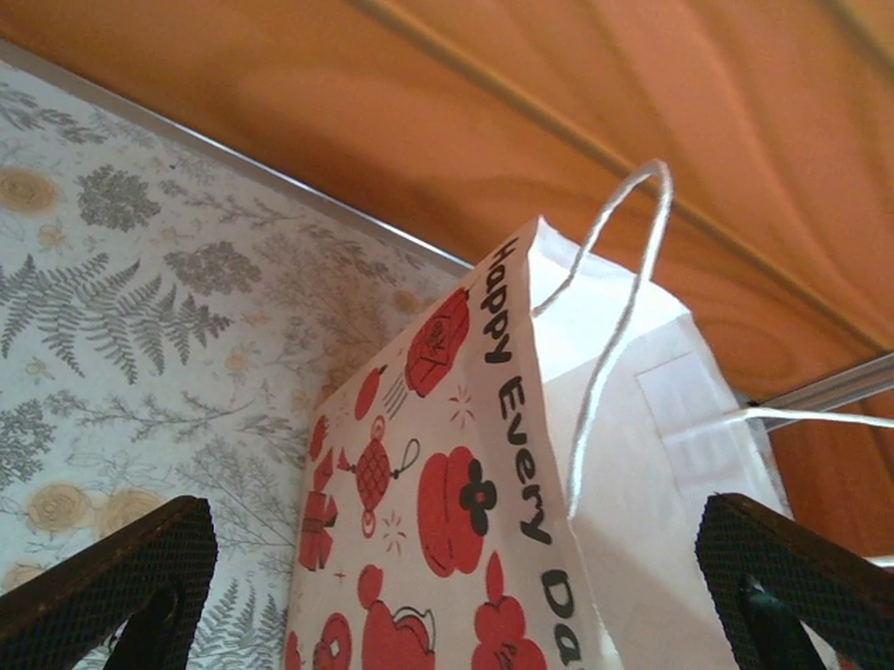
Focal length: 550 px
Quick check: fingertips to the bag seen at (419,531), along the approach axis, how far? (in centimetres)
11.5 centimetres forward.

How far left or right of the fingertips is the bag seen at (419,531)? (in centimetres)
Roughly 1.6 centimetres to the left.

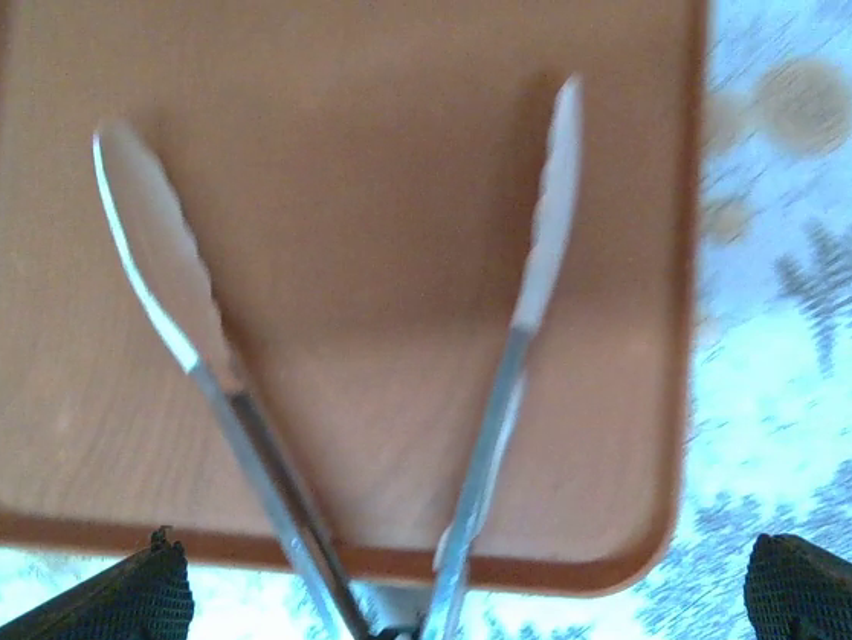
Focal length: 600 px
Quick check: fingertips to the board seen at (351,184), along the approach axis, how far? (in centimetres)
15.9 centimetres forward.

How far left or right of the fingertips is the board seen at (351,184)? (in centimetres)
Roughly 4.3 centimetres to the left.

